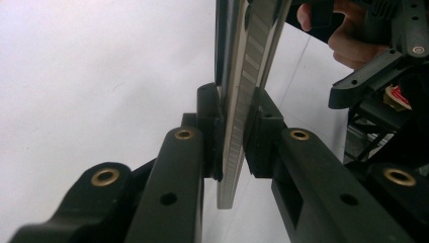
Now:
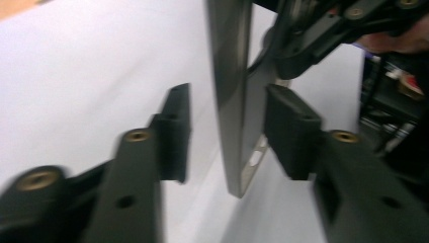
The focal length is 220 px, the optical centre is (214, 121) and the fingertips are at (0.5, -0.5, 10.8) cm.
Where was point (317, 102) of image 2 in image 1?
[311, 108]
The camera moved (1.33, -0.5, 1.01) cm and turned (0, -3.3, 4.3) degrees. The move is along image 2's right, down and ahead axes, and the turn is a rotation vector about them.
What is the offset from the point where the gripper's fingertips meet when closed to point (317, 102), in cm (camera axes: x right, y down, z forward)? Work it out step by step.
Same point in image 1: (311, 108)
Lens distortion: small
With the camera's turn undone = (311, 108) rotated by (0, 3.3, -4.3) degrees = (325, 100)
Shift in x = 325 − 317 = 8 px, too small to triangulate
Estimated depth ≈ 32.5 cm
Right of the camera = (x − centre x) × depth ÷ focal length = (317 − 214) × 32.5 ÷ 220 = 15.2 cm
Down from the camera = (y − centre y) × depth ÷ focal length = (102 − 121) × 32.5 ÷ 220 = -2.8 cm
Offset = (right, down, depth) − fingertips = (15.2, -2.8, 32.5) − (0.5, -0.5, 10.8) = (14.7, -2.3, 21.7) cm
Is that point where the fingertips would close? no
